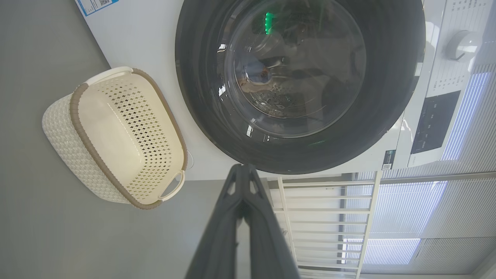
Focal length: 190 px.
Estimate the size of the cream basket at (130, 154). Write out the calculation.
Actual size ~ 28.0 cm
Opposite edges: (83, 83), (162, 201)
Apparent size = sqrt((162 - 83)**2 + (201 - 83)**2) = 142 px
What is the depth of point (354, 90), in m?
0.382
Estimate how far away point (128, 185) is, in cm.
48.2
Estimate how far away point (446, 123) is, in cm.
41.3
